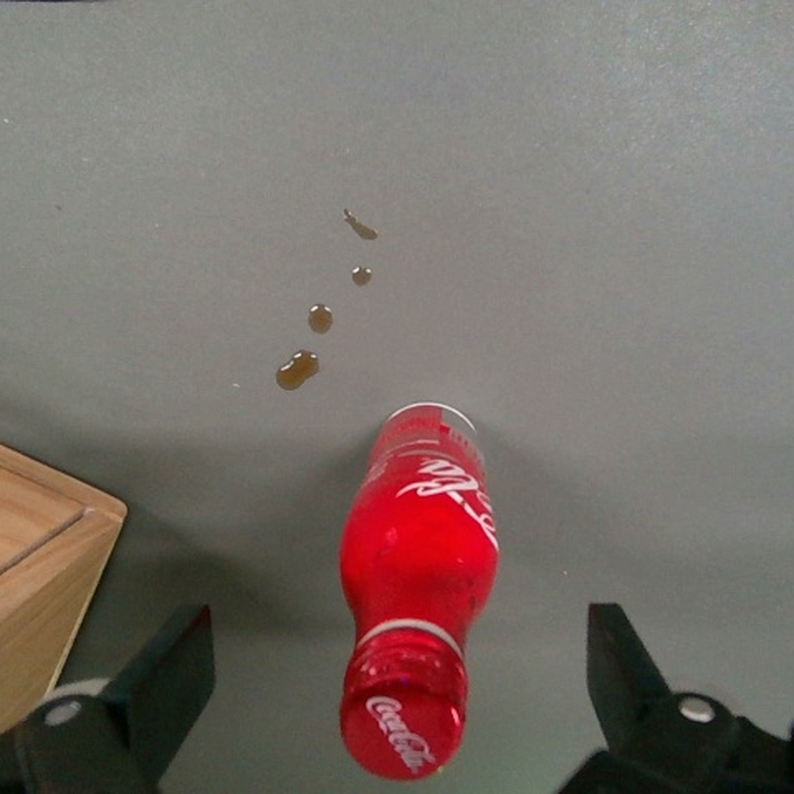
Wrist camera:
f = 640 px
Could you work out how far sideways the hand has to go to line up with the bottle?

Right 0.7 cm

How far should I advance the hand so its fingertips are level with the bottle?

About 2.4 cm

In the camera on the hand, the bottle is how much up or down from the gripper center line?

Up 0.4 cm

